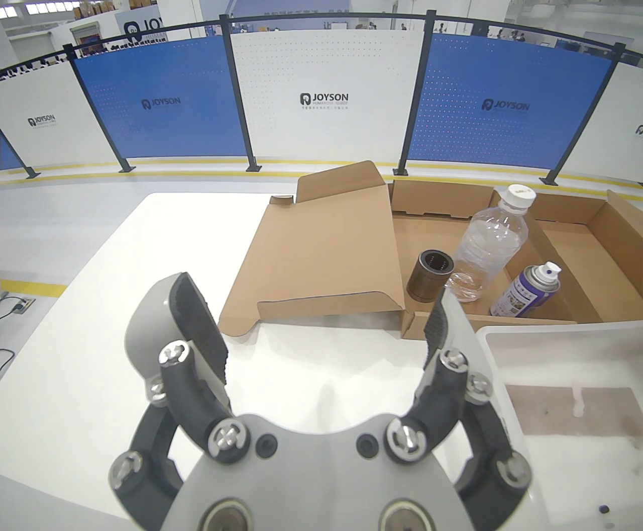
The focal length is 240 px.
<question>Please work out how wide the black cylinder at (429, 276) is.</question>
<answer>4.7 centimeters</answer>
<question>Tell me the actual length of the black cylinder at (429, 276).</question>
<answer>8.3 centimeters</answer>
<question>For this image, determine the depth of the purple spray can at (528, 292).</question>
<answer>29.0 centimeters</answer>
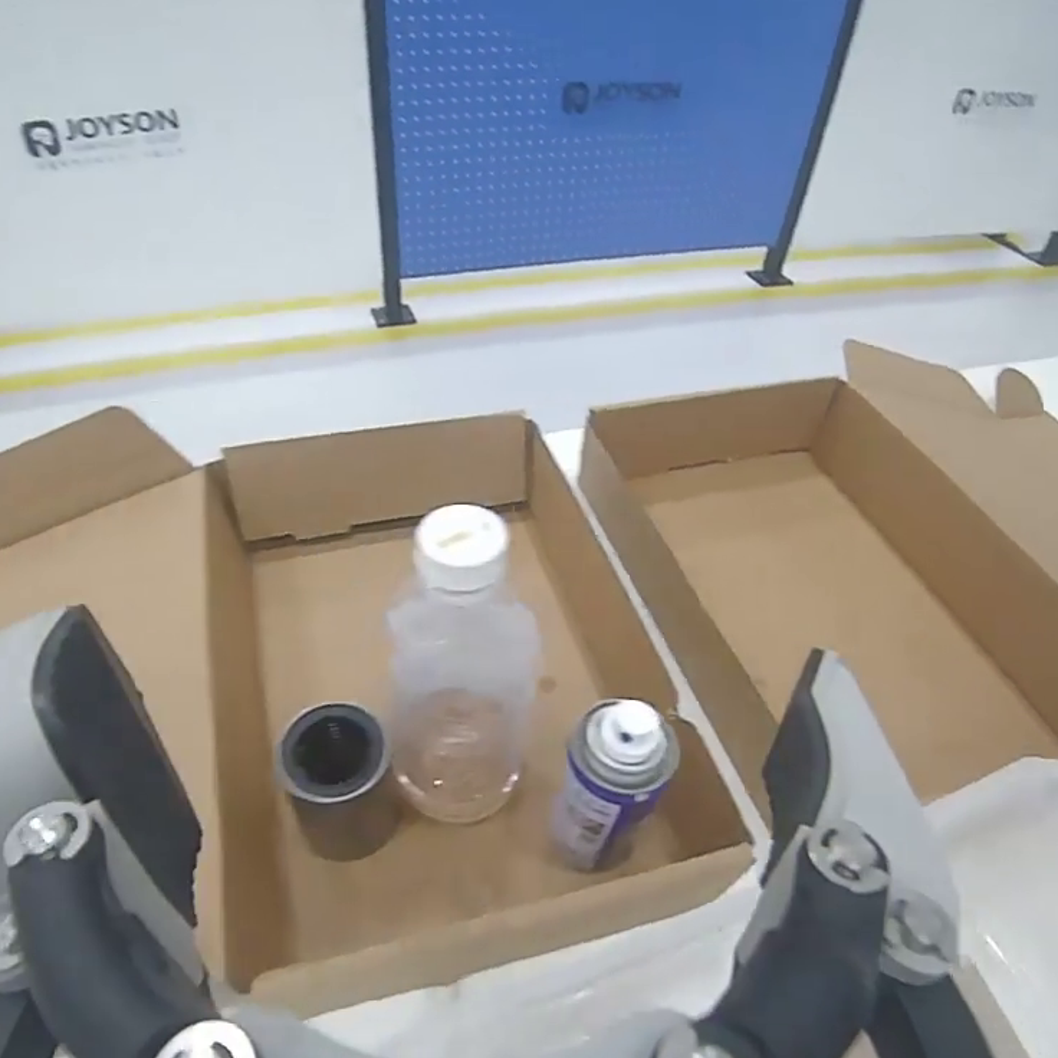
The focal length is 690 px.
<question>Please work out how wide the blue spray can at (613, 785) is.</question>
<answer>4.1 centimeters</answer>
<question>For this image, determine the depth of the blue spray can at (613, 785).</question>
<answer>27.1 centimeters</answer>
